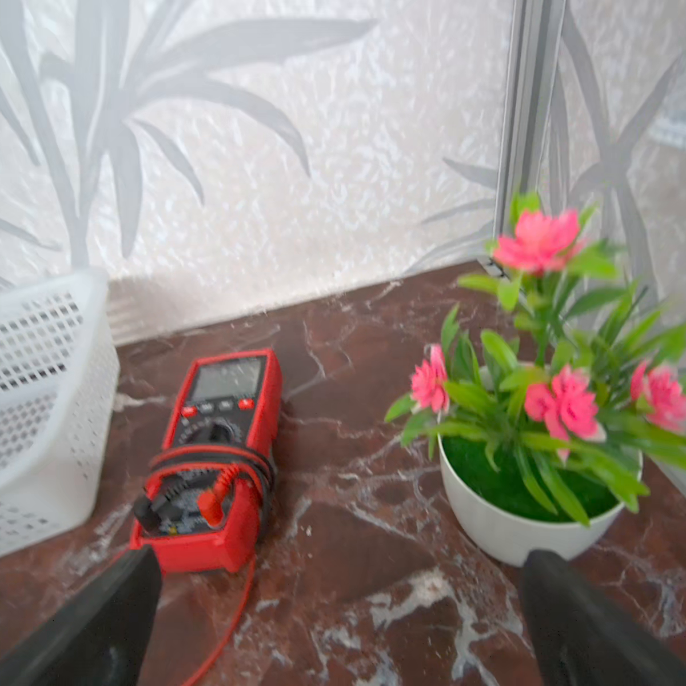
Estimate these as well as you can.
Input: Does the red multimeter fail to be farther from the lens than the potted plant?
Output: no
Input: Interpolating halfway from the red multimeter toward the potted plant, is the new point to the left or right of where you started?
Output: right
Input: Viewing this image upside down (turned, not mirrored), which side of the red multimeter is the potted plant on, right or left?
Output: left
